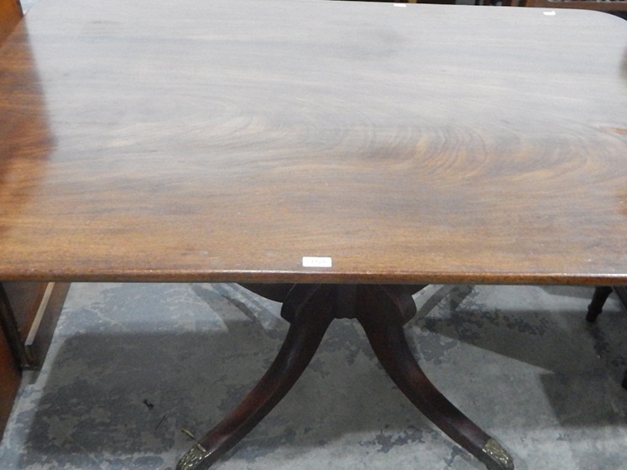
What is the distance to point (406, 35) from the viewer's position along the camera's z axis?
140cm

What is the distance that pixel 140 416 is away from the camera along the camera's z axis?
1.58 m

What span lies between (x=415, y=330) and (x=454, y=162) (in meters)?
0.87

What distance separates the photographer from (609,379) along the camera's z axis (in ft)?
5.43

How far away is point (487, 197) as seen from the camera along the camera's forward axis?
938mm

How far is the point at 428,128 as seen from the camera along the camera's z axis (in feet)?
3.59

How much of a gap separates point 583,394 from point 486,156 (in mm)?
892

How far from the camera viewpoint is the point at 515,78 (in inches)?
48.9

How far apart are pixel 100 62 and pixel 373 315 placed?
0.77 metres

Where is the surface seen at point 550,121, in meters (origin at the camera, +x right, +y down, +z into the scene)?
(0.41, -0.20, 1.11)

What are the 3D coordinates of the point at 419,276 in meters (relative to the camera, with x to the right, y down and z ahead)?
(0.13, 0.05, 0.81)

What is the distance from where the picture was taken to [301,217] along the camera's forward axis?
2.96ft

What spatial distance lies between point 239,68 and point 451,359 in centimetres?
94

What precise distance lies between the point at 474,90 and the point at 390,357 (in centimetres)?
64

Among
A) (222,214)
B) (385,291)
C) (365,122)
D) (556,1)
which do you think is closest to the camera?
(222,214)

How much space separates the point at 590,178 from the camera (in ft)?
3.20

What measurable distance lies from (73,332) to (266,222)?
1099mm

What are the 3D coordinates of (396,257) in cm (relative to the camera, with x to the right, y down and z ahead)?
(11, 3, 83)

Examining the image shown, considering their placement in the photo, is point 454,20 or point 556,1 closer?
point 454,20

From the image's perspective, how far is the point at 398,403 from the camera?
160 cm

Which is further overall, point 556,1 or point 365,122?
point 556,1

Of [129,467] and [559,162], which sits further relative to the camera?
[129,467]

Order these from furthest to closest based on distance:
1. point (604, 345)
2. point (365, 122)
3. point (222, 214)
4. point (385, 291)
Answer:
1. point (604, 345)
2. point (385, 291)
3. point (365, 122)
4. point (222, 214)
